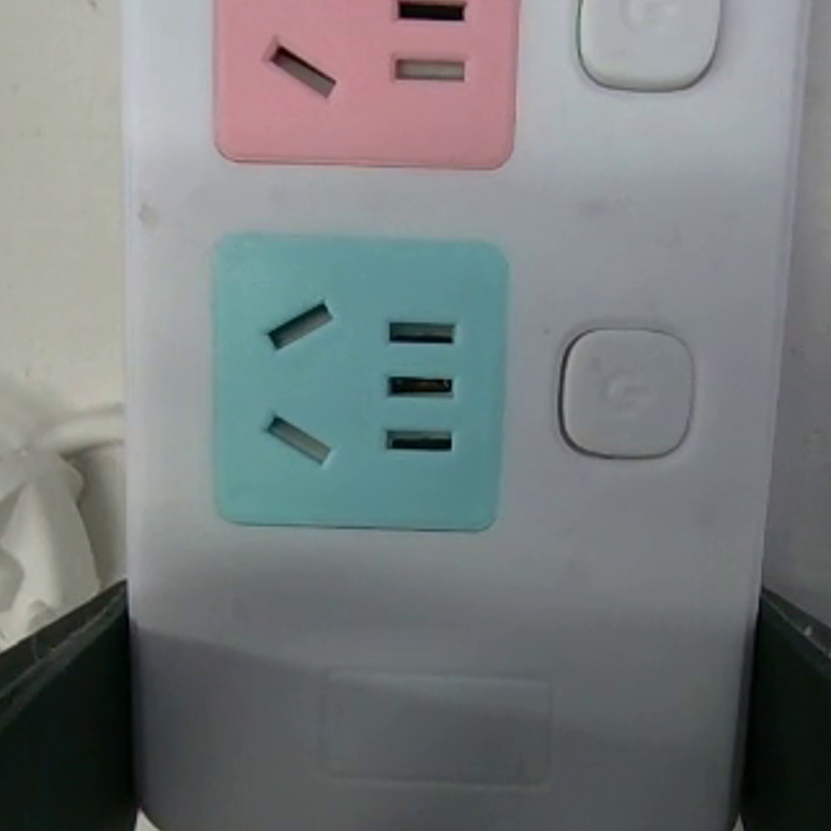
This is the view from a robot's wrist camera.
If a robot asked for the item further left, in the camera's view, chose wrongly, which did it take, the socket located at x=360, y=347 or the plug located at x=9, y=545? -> the socket
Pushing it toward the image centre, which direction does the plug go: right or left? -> right
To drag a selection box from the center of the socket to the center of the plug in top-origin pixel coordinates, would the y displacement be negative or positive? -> positive
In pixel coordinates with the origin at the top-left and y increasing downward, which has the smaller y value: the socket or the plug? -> the socket
